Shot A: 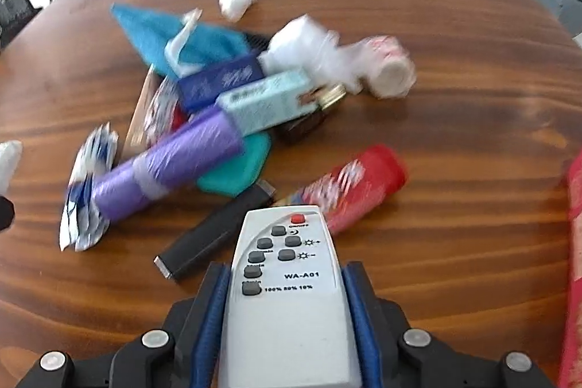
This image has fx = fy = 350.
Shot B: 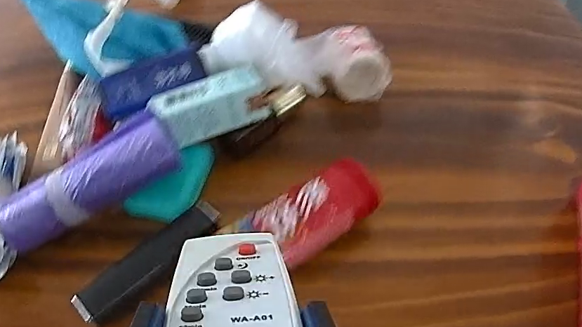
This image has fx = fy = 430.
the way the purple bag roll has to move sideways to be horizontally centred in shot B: right.
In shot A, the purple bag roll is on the left.
